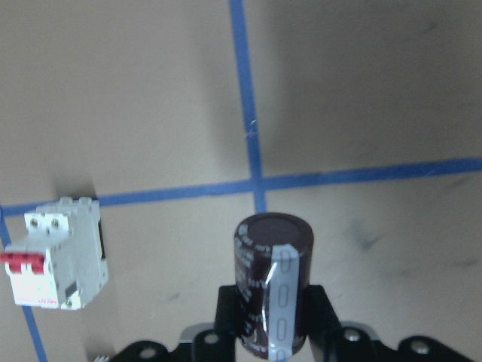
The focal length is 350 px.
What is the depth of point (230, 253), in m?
0.27
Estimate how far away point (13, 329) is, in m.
0.33
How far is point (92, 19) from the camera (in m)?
0.25
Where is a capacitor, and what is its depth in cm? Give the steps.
Location: (273, 241)
Edge pixels: (237, 286), (306, 286)
Size in the image = 306 - 237 = 69 px
Real size ~ 2.6 cm
Depth = focal length * real size / size in the image = 350 * 2.6 / 69 = 13.2 cm
